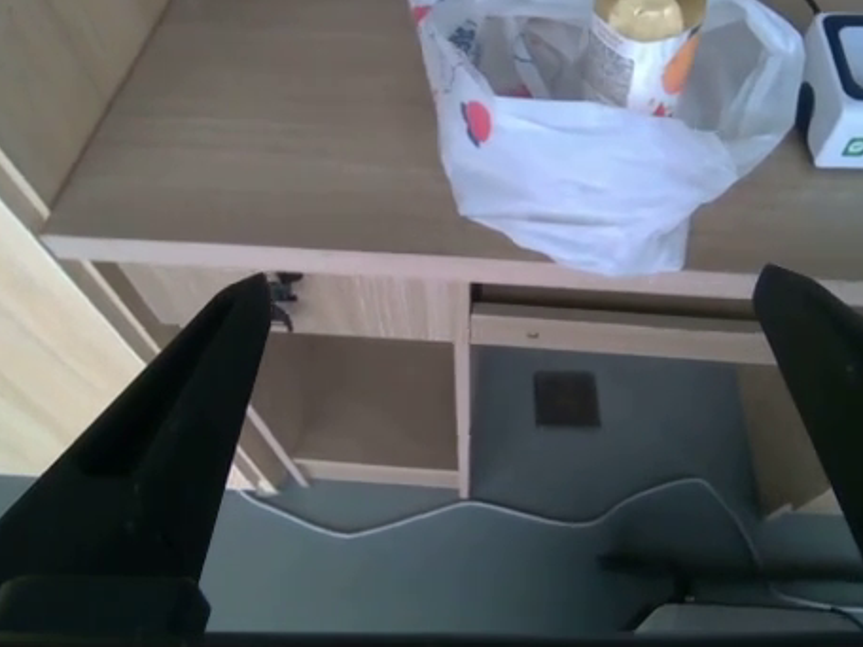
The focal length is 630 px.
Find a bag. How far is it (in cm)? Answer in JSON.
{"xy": [580, 174], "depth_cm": 39.1}
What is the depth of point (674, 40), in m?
0.389
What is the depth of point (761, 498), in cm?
104.9
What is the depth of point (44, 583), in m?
0.066
